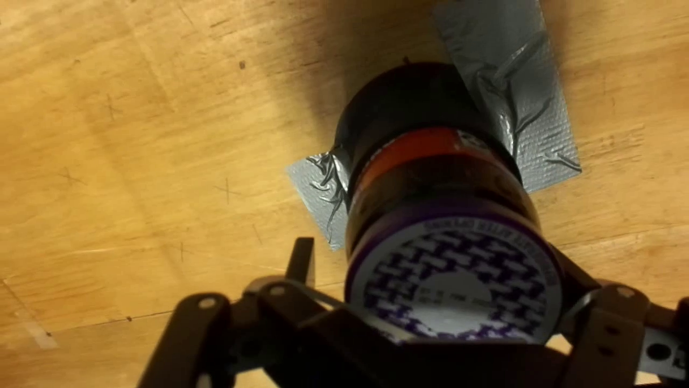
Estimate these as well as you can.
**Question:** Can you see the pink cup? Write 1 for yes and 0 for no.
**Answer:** 0

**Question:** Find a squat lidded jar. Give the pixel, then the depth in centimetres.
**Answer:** (x=447, y=215), 11.4 centimeters

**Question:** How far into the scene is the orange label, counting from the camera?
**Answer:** 15.2 centimeters

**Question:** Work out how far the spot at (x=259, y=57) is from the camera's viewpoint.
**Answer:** 22.5 centimeters

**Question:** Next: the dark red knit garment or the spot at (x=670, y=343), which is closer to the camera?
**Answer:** This photo doesn't show any dark red knit garment.

